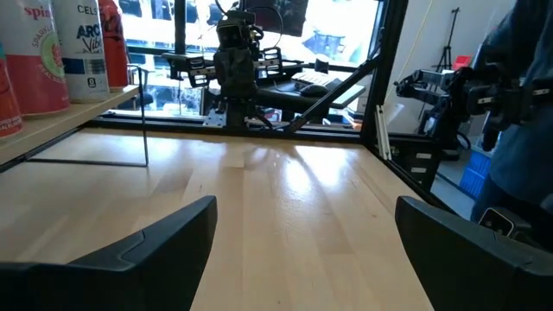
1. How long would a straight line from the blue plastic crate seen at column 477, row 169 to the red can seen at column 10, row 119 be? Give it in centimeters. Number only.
305.5
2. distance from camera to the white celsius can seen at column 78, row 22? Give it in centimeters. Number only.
29.9
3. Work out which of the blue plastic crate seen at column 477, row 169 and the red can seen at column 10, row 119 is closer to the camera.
red can
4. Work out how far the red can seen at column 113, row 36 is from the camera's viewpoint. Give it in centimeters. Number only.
37.5
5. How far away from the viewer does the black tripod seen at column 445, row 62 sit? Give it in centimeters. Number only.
348.1
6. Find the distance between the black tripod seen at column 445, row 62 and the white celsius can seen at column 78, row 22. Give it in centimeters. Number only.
407.0
